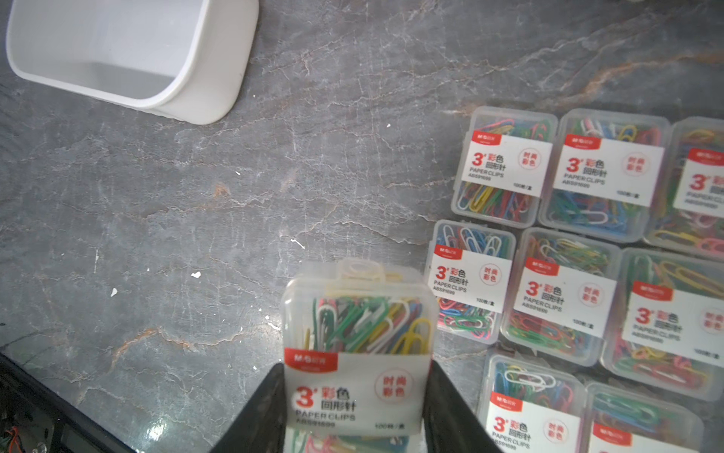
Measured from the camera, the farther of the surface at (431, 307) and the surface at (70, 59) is the surface at (70, 59).
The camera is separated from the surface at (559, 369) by 158 millimetres.
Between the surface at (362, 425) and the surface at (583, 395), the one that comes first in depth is the surface at (362, 425).
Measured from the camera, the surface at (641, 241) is 148 millimetres away.
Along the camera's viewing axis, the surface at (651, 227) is 145 millimetres out.
